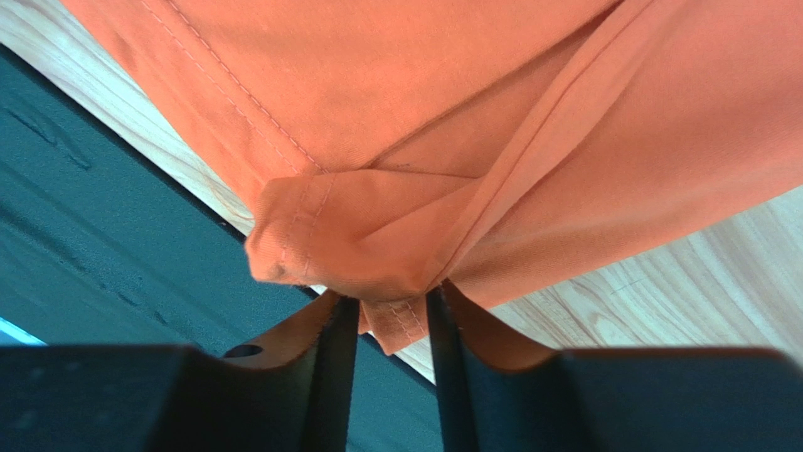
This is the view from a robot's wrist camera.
### Are the gripper fingertips closer than 0.1 m to the orange fabric at pixel column 486, row 143?
[a] No [b] Yes
[b] Yes

